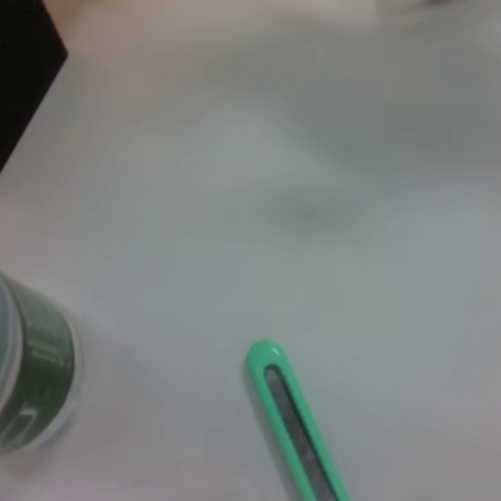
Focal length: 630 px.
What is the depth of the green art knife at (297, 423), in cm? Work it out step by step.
Physical span ≈ 1.6 cm
Edge pixels: (274, 434), (313, 417)
Span in the image = √((313 − 274)² + (434 − 417)²) = 43 px
Depth = focal length × physical span / span in the image = 630 × 1.6 / 43 = 23.4 cm
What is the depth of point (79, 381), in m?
0.227
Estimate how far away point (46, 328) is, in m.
0.192
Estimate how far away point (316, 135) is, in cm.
27.0
